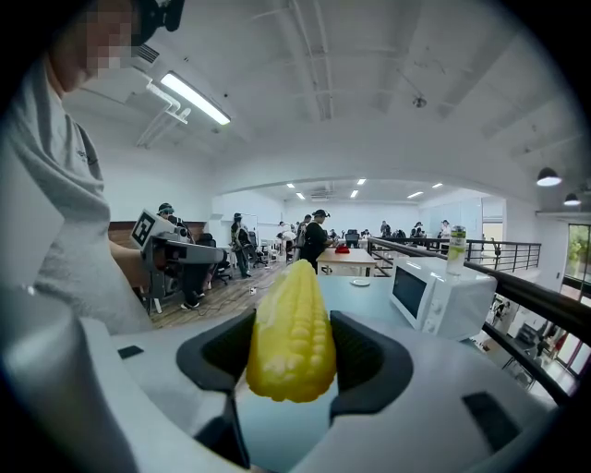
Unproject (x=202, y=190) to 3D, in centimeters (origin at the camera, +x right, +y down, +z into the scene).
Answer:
(-222.3, -117.1, 283.6)

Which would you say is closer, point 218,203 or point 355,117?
point 355,117

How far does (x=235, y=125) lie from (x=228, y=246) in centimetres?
270.7

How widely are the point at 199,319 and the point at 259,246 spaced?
339.6 centimetres

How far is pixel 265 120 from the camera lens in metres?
2.286

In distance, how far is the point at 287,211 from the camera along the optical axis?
5722mm

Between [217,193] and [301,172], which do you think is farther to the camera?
[217,193]

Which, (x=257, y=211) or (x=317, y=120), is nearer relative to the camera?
(x=317, y=120)

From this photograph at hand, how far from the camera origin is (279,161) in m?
2.610

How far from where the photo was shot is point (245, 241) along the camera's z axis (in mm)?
3138

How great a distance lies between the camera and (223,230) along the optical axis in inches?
138.82

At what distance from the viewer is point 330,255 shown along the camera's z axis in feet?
7.085

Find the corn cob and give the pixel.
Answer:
[294,337]

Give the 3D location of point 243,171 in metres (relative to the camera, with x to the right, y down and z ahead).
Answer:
(-1.204, -1.555, 2.847)

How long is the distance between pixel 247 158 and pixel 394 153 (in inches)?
119.77

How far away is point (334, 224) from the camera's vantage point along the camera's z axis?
6.125 metres

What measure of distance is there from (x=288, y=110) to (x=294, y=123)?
1.144 feet

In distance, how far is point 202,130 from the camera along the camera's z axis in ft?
6.732
